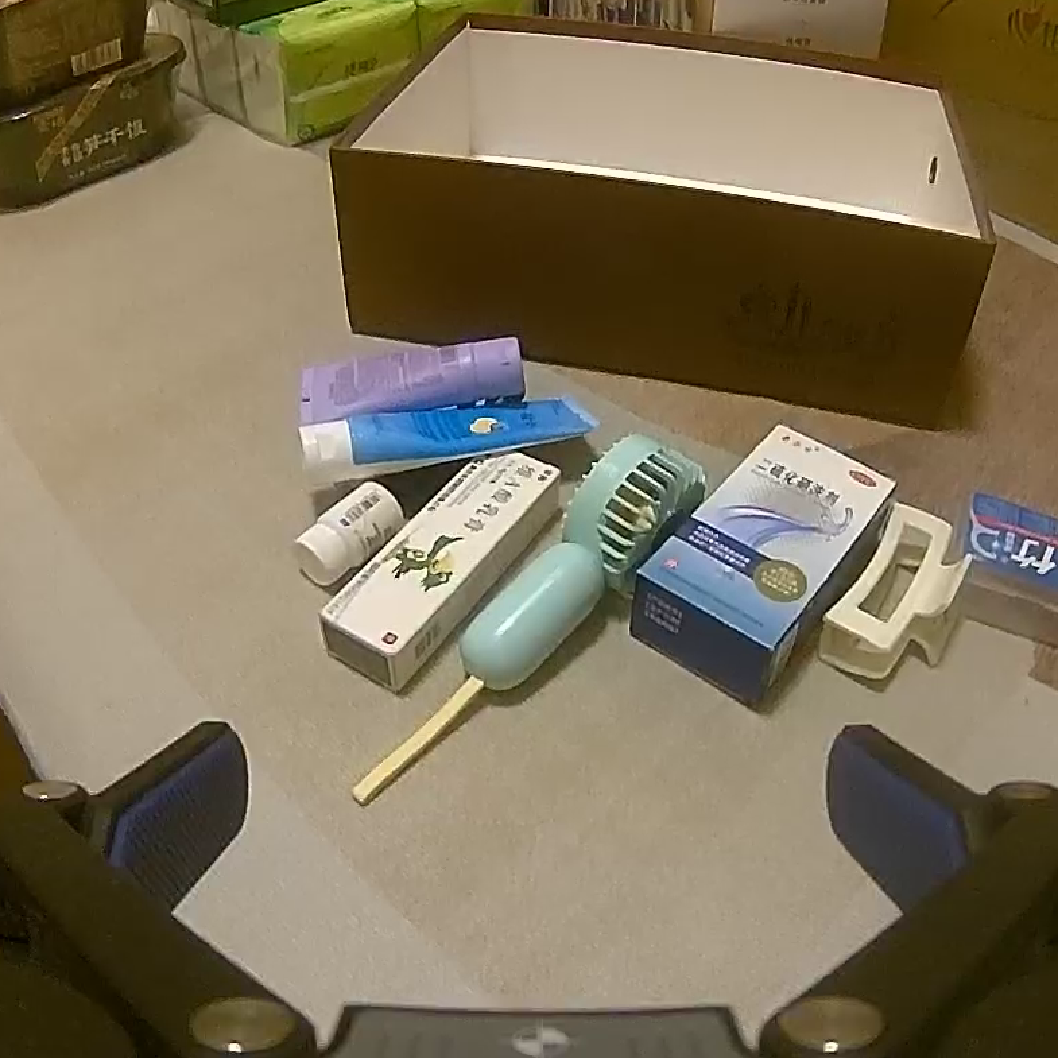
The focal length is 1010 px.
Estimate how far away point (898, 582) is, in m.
0.43
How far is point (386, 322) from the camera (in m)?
0.56
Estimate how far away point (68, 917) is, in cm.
7.0
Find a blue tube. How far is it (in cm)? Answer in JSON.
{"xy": [344, 449], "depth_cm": 44.2}
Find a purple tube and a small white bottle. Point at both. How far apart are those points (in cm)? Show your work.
Purple tube: pixel (411, 376), depth ≈ 47.8 cm
Small white bottle: pixel (365, 516), depth ≈ 43.5 cm
Difference in the image plane ≈ 6.8 cm
Depth difference = 47.8 − 43.5 = 4.3 cm
Straight-line distance = √(difference in the image plane² + depth difference²) = √(6.8² + 4.3²) = 8.0 cm
